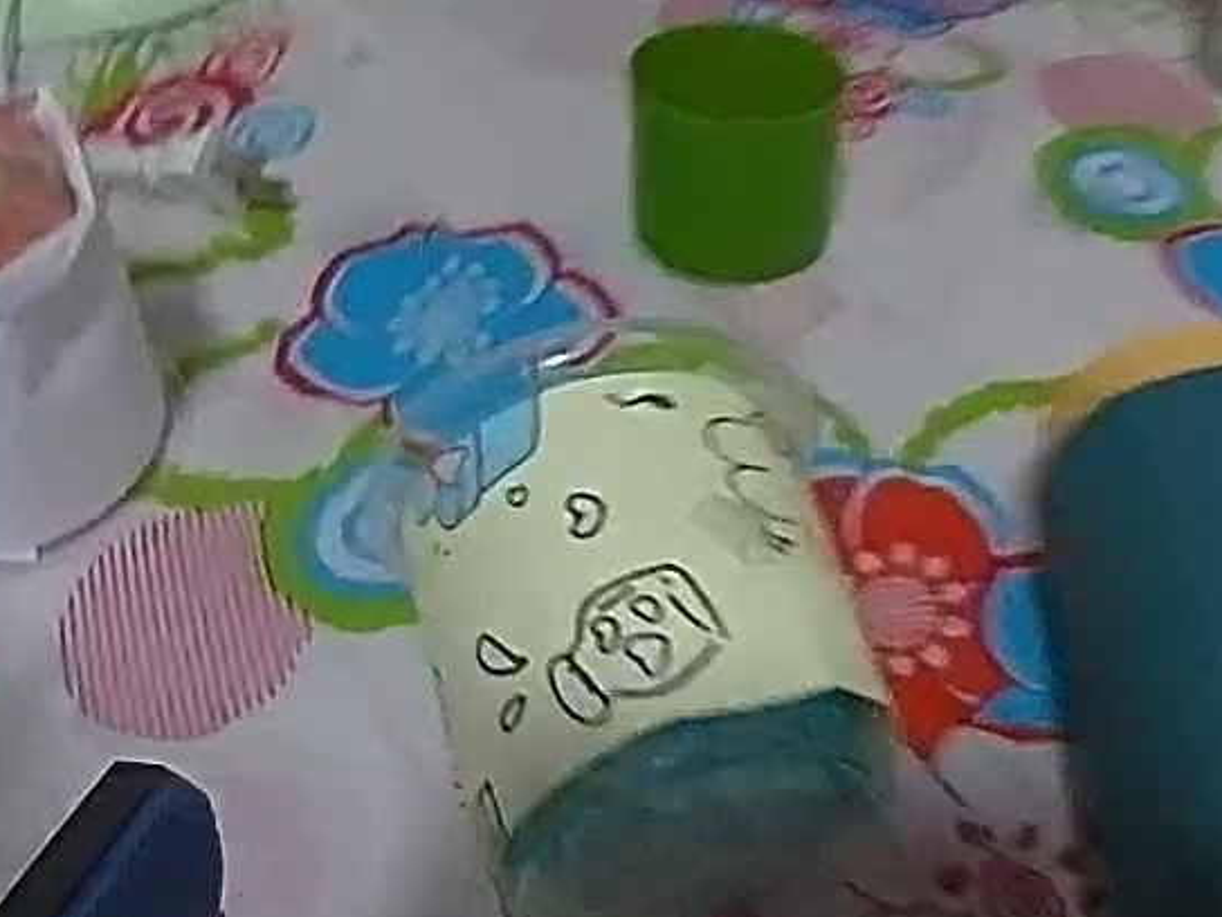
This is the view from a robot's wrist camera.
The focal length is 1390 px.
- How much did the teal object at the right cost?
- Can't tell from the photo.
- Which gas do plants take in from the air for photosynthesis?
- Carbon dioxide
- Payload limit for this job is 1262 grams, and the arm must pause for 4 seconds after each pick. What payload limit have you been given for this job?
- The payload limit is 1262 grams.
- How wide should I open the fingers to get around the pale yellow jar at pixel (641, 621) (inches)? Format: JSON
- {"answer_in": 2.3}
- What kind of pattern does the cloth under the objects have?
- It has a colourful pattern of flowers and circles on a pale background.
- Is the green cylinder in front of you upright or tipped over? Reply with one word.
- Upright
